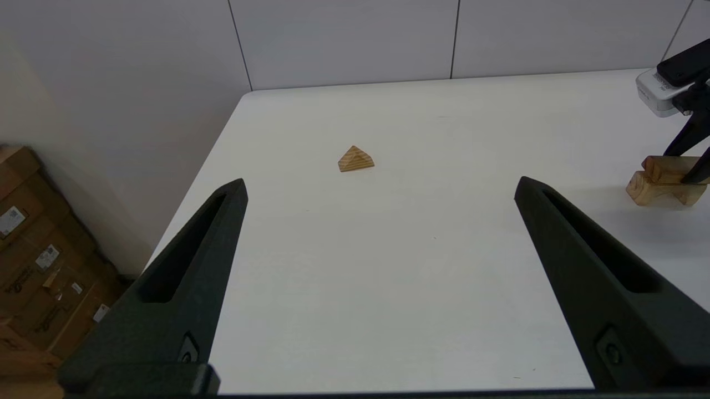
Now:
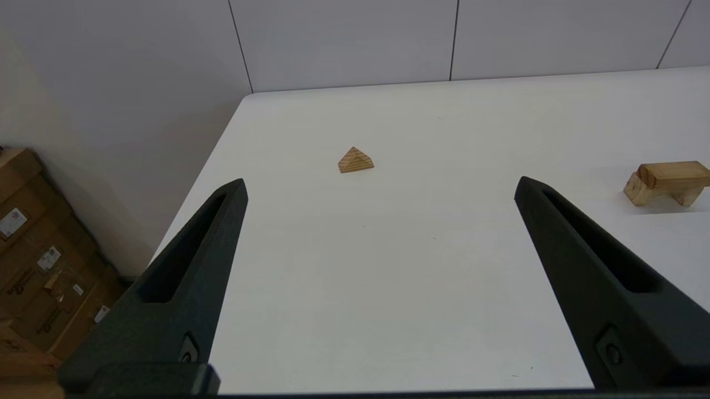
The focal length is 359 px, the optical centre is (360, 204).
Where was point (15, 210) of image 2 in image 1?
[13, 209]
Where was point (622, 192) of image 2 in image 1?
[624, 191]
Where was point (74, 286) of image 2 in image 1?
[73, 284]
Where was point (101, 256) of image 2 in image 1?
[100, 254]
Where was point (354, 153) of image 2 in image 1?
[354, 152]
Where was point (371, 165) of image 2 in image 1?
[372, 164]
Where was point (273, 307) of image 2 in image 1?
[273, 307]
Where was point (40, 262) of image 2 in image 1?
[38, 261]
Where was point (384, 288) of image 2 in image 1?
[385, 289]
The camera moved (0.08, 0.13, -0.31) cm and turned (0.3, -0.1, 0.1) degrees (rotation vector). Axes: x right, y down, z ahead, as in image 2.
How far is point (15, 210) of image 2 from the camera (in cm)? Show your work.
In image 1: (13, 209)
Lens distortion: small
Corrected for the turn = (13, 209) rotated by (-0.3, 0.1, -0.1) degrees = (14, 211)
Disparity in x = 14 - 15 = -1 px, too small to triangulate
Depth ≈ 85.7 cm
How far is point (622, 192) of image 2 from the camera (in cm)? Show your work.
In image 1: (624, 191)
Lens distortion: small
Corrected for the turn = (624, 191) rotated by (-0.3, 0.1, -0.1) degrees = (625, 192)
Disparity in x = 625 - 622 = 3 px, too small to triangulate
Depth ≈ 44.0 cm
